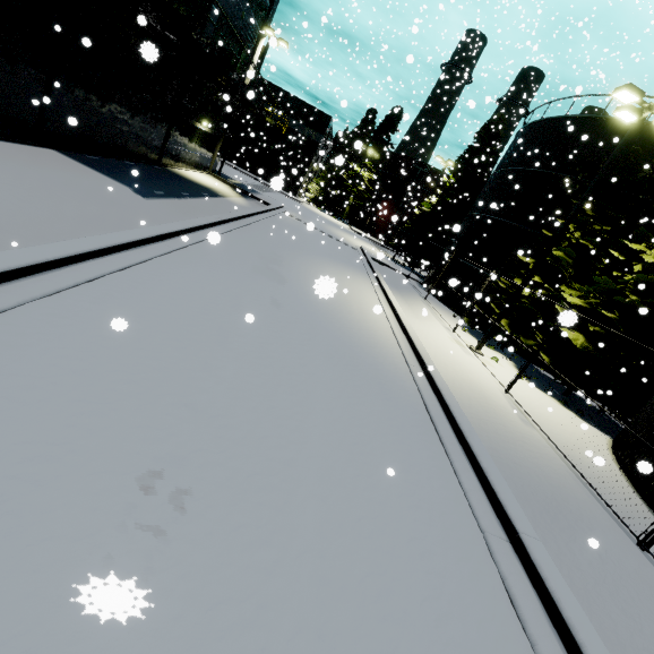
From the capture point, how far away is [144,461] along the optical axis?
340 centimetres

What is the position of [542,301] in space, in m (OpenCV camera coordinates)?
(9.82, -1.19, 16.60)

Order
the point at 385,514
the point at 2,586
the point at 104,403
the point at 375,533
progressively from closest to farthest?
the point at 2,586, the point at 104,403, the point at 375,533, the point at 385,514

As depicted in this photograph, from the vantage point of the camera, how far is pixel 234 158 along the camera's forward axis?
156 feet

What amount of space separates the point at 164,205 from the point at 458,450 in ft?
39.7

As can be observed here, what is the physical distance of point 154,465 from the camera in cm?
341

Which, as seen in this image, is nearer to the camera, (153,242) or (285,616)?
(285,616)

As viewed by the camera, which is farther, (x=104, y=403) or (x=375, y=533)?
(x=375, y=533)

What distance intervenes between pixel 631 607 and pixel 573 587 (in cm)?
74

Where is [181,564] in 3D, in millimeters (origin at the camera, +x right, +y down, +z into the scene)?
(-1105, 1795, 2791)

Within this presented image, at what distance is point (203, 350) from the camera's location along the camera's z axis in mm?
5493

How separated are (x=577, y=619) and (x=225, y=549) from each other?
3782mm

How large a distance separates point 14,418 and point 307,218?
30957 millimetres

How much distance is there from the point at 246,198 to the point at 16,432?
25007 millimetres

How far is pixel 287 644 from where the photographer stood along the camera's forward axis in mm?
2689

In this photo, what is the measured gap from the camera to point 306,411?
5.41 meters

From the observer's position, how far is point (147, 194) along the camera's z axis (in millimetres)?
12237

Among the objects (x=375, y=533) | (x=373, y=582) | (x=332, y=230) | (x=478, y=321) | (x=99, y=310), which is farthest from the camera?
(x=332, y=230)

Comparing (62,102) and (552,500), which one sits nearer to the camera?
(552,500)

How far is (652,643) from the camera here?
15.1 ft

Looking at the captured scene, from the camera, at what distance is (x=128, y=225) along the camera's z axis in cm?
934

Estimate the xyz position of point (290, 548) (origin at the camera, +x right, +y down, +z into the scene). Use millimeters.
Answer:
(-336, 2007, 3352)

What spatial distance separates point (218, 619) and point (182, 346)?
3518 mm
